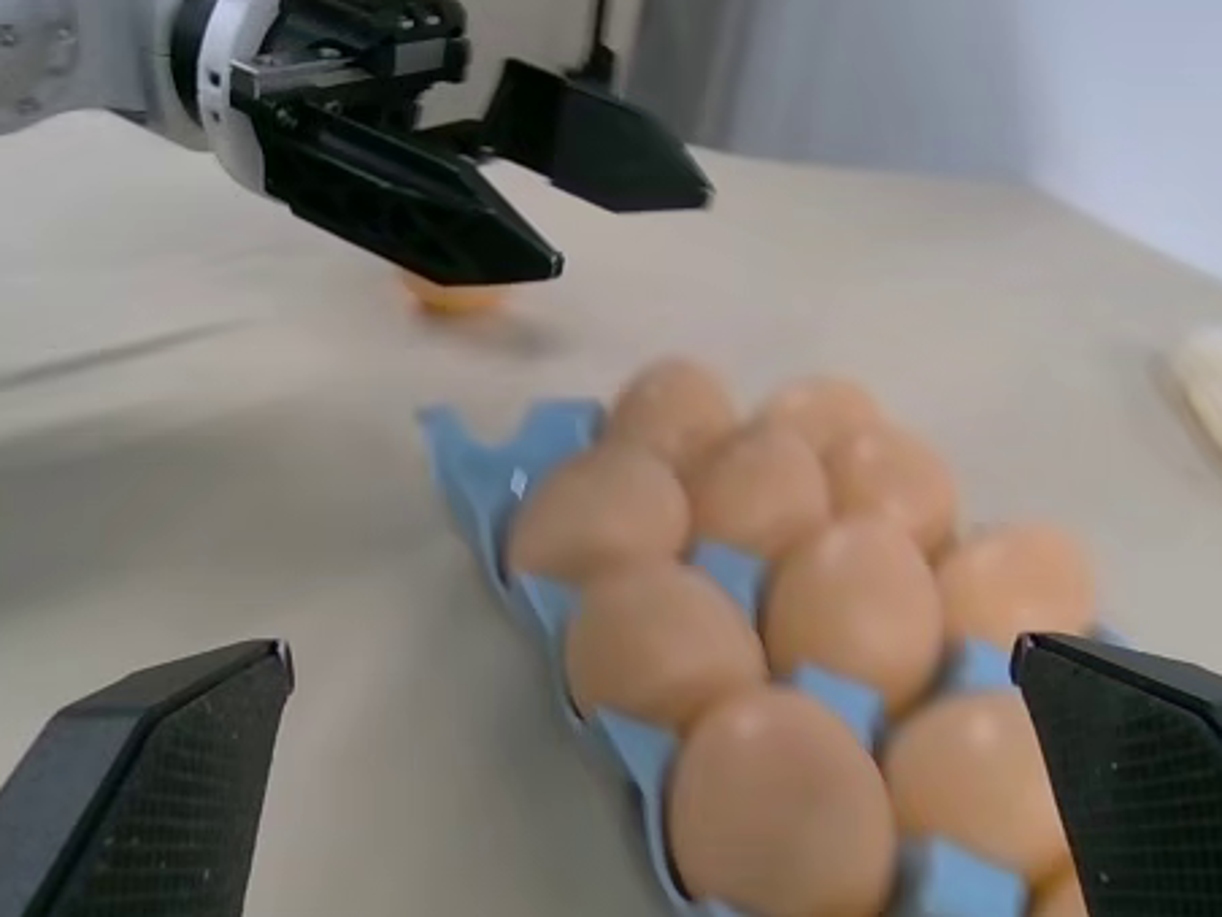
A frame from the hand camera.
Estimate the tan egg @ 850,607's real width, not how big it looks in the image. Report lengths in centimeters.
4.1
